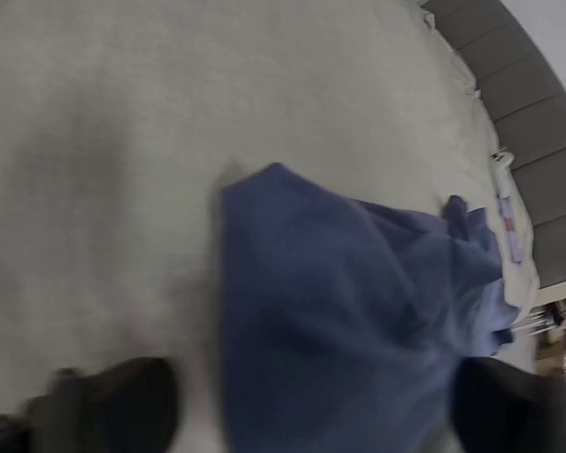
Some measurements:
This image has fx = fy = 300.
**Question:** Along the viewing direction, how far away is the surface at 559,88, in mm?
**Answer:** 534 millimeters

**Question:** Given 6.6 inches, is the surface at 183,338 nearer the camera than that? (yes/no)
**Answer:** yes

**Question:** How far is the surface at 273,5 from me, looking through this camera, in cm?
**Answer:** 21.2 centimeters

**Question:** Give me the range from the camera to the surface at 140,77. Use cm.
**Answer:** 12.2 centimeters

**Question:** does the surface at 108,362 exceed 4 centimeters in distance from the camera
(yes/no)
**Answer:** yes

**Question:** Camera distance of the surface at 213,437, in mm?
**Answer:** 98 millimeters

